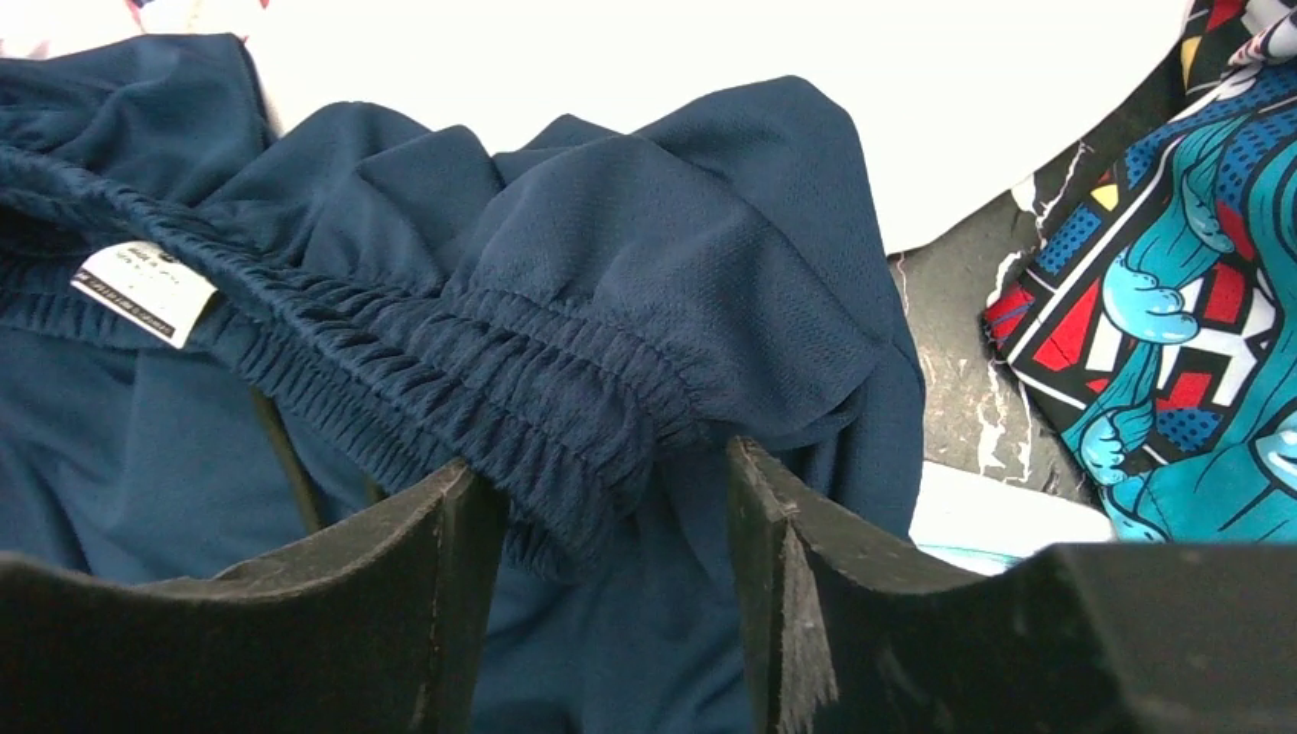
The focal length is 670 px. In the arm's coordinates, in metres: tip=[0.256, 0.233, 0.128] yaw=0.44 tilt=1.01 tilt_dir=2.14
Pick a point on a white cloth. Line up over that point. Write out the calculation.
White cloth: at (975, 84)
Going straight down, the gripper lands at: (614, 452)
Error right in the image ≈ 0.106 m
Error up in the image ≈ 0.121 m
Image right, in the arm's axes = (cos(yaw), sin(yaw)) = (cos(0.44), sin(0.44)) = (0.905, 0.426)
Image up, in the arm's axes = (-sin(yaw), cos(yaw)) = (-0.426, 0.905)
Move = error right × image right + error up × image up = 0.106 × (0.905, 0.426) + 0.121 × (-0.426, 0.905) = (0.044, 0.155) m
Target = tip + move = (0.256, 0.233) + (0.044, 0.155) = (0.300, 0.388) m
Length of the move = √(0.044² + 0.155²) = 0.161 m
Already lined up (within 0.02 m)? 0.161 ≥ 0.02, so no
